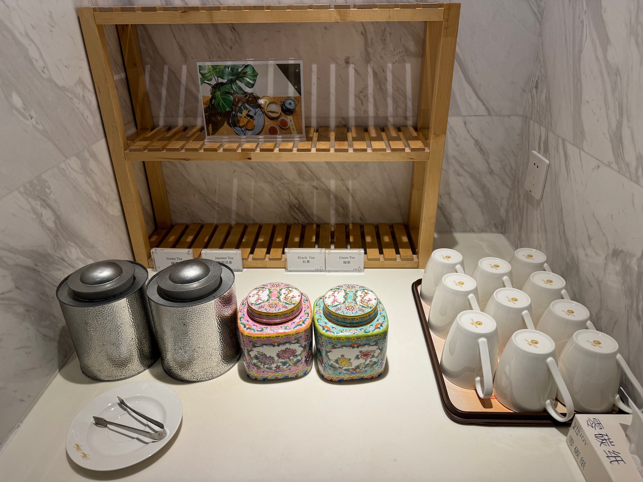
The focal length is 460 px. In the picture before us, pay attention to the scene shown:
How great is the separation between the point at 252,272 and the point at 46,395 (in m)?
0.57

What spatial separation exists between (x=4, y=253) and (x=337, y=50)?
0.94 m

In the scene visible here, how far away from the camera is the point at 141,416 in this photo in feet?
2.82

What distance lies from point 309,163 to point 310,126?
0.11 metres

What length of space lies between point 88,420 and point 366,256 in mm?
792

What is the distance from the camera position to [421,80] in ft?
4.30

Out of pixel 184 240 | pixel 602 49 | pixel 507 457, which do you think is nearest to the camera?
pixel 507 457

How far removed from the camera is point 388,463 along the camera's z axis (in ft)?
2.64

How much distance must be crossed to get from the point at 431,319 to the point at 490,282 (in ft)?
0.52

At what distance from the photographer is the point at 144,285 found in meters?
0.95

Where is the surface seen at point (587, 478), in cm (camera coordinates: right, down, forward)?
(43, 39, 76)

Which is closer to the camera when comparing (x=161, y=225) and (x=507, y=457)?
(x=507, y=457)

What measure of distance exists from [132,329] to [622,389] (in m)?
0.97

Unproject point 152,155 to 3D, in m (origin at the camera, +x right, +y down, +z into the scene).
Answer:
(-0.43, -0.22, 1.19)

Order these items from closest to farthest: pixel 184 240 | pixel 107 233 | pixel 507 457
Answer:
pixel 507 457 < pixel 107 233 < pixel 184 240

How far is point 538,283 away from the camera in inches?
39.4

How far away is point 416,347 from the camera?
1059 millimetres

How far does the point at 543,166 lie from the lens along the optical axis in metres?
1.22

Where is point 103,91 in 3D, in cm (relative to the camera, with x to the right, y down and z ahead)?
(-53, -36, 112)

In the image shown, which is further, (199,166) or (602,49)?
(199,166)

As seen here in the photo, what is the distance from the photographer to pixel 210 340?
3.09 ft

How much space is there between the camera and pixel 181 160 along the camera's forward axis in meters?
1.34

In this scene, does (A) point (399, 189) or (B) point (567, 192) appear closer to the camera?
(B) point (567, 192)
